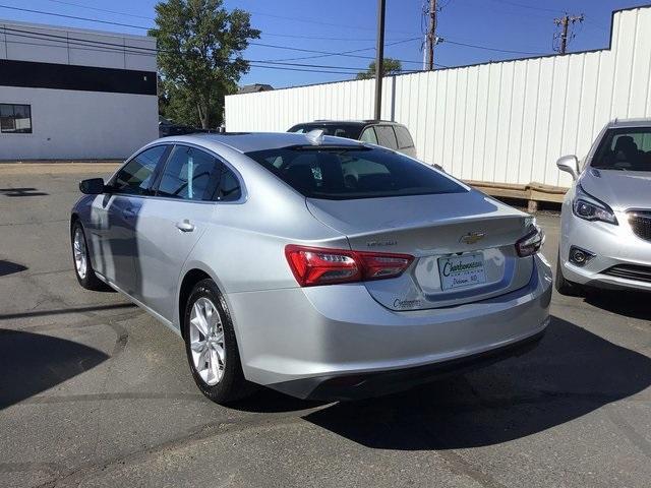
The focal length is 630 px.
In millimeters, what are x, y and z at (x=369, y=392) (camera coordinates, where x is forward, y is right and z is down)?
(2975, 210, 709)

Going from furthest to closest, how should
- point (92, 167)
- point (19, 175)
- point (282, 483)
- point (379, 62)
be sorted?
point (92, 167)
point (19, 175)
point (379, 62)
point (282, 483)

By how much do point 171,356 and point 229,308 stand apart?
4.42ft

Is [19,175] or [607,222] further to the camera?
[19,175]

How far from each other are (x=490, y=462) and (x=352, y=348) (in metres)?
0.92

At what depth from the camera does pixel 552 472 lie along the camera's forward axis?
2.98 m

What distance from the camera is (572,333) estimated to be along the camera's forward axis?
5031 mm

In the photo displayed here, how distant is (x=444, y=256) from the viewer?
10.3 ft

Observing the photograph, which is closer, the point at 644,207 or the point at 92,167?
the point at 644,207

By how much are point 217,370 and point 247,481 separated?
0.82 m

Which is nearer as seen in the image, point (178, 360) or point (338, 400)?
point (338, 400)

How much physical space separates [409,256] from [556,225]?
849 centimetres

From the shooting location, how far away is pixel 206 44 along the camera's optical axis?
5244 centimetres

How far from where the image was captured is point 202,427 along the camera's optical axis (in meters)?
3.40

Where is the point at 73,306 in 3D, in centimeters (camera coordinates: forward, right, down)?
(561, -226, 56)

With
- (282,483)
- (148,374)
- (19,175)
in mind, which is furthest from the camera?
(19,175)

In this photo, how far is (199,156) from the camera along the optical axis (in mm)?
4180

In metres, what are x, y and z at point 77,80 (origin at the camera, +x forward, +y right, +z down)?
(31.72, -12.56, -8.28)

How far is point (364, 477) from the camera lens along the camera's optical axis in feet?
9.61

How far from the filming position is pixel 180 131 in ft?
123

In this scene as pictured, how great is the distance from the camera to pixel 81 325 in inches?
200

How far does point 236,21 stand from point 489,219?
2111 inches

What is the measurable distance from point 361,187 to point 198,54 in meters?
51.8
